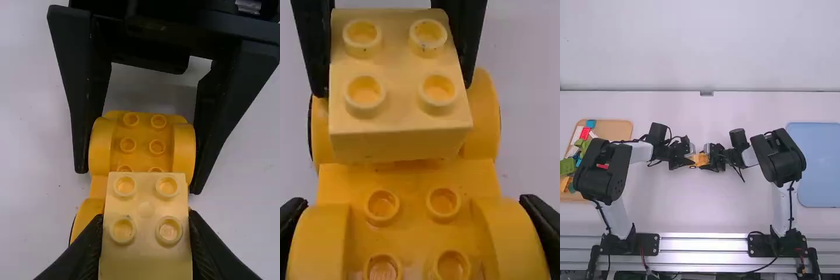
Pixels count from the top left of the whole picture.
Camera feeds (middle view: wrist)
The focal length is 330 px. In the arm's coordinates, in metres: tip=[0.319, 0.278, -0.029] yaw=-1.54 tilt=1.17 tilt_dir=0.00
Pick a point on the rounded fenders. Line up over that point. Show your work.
Rounded fenders: at (318, 252)
Spot straight below the gripper: (417, 215)
Error right in the image: about -0.023 m
Error up in the image: about -0.016 m
Image right, in the arm's axes = (cos(yaw), sin(yaw)) = (cos(-1.54), sin(-1.54)) = (0.031, -1.000)
Image up, in the arm's axes = (-sin(yaw), cos(yaw)) = (1.000, 0.031)
Move = error right * image right + error up * image up = -0.023 * (0.031, -1.000) + (-0.016) * (1.000, 0.031) = (-0.017, 0.023) m
Target = tip + move = (0.319, 0.278) + (-0.017, 0.023) = (0.302, 0.301) m
Distance to move = sqrt((-0.017)^2 + 0.023^2) = 0.029 m
Lined up before the move (within 0.02 m)? 0.029 >= 0.02, so no
